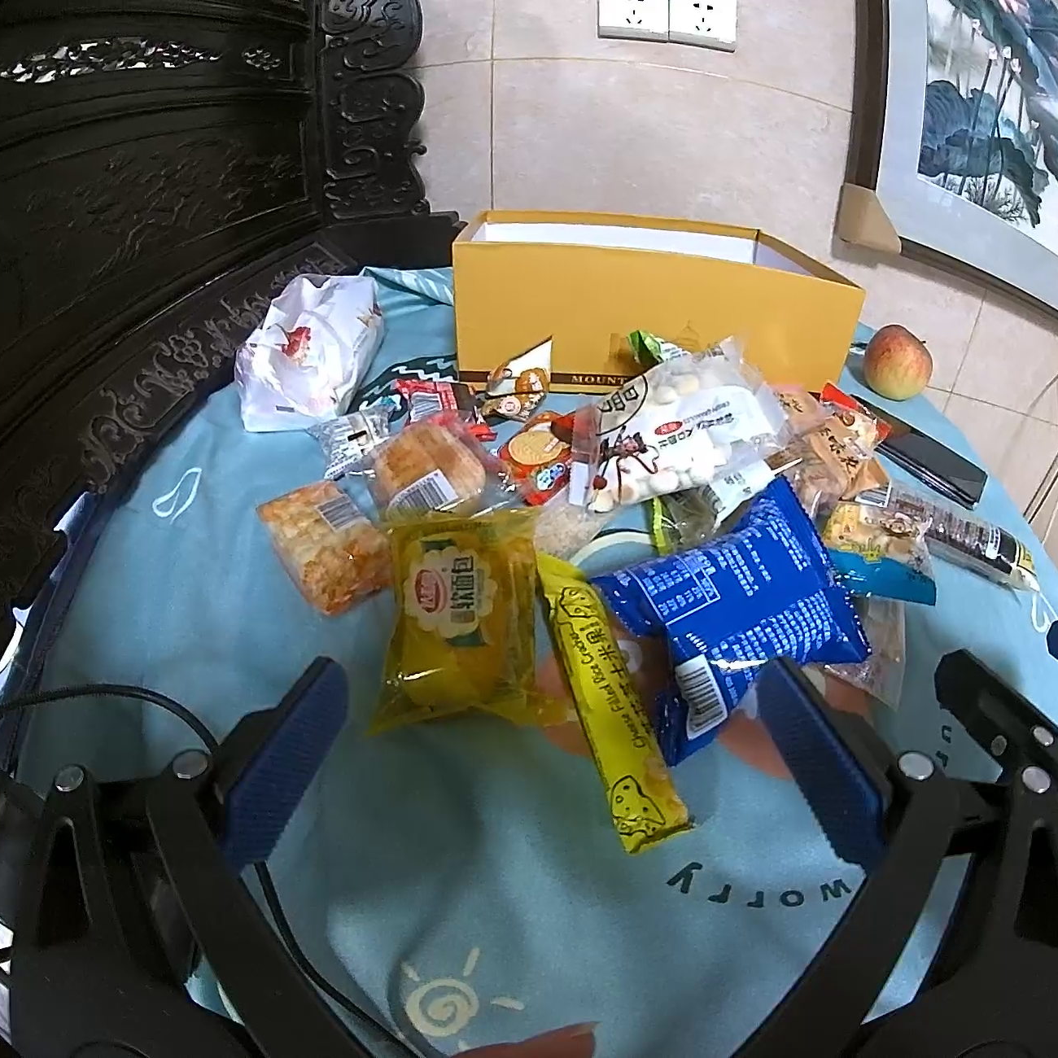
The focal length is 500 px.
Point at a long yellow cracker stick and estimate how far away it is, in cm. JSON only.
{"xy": [608, 708], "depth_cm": 17.3}
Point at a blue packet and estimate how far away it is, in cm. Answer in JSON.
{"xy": [738, 602], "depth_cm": 17.8}
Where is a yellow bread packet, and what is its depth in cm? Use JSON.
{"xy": [462, 618], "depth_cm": 17.9}
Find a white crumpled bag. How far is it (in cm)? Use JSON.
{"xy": [310, 349], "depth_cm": 34.2}
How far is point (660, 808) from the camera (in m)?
0.14
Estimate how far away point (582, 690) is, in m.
0.18
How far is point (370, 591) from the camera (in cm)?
23.2
